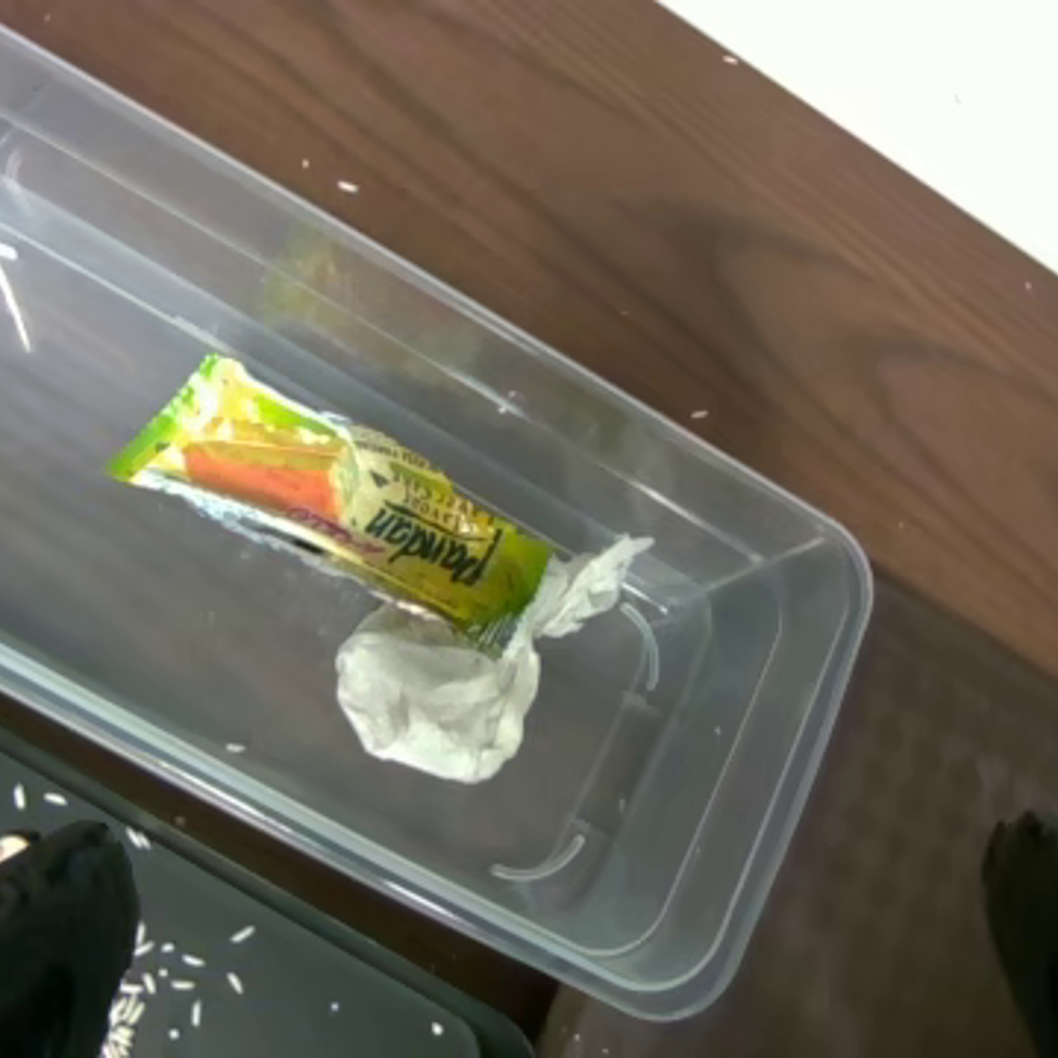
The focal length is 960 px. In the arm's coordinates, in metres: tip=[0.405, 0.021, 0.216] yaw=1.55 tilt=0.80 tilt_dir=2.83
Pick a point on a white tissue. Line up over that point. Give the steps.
White tissue: at (433, 695)
Where the gripper would land: (351, 841)
Offset right in the image ≈ 0.020 m
Offset up in the image ≈ 0.041 m
Image right, in the arm's axes = (cos(yaw), sin(yaw)) = (cos(1.55), sin(1.55)) = (0.021, 1.000)
Image up, in the arm's axes = (-sin(yaw), cos(yaw)) = (-1.000, 0.021)
Move = offset right × image right + offset up × image up = 0.020 × (0.021, 1.000) + 0.041 × (-1.000, 0.021) = (-0.041, 0.021) m
New position = tip + move = (0.405, 0.021) + (-0.041, 0.021) = (0.364, 0.042) m
Distance to move = √((-0.041)² + 0.021²) = 0.046 m
Lined up to begin with (within 0.02 m)? 0.046 ≥ 0.02, so no
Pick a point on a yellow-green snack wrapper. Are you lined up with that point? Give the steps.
Yellow-green snack wrapper: at (283, 468)
Where the gripper would land: (351, 841)
Offset right in the image ≈ -0.028 m
Offset up in the image ≈ 0.111 m
Image right, in the arm's axes = (cos(yaw), sin(yaw)) = (cos(1.55), sin(1.55)) = (0.021, 1.000)
Image up, in the arm's axes = (-sin(yaw), cos(yaw)) = (-1.000, 0.021)
Move = offset right × image right + offset up × image up = -0.028 × (0.021, 1.000) + 0.111 × (-1.000, 0.021) = (-0.112, -0.026) m
New position = tip + move = (0.405, 0.021) + (-0.112, -0.026) = (0.293, -0.005) m
Distance to move = √((-0.112)² + (-0.026)²) = 0.115 m
Lined up (within 0.02 m)? 0.115 ≥ 0.02, so no
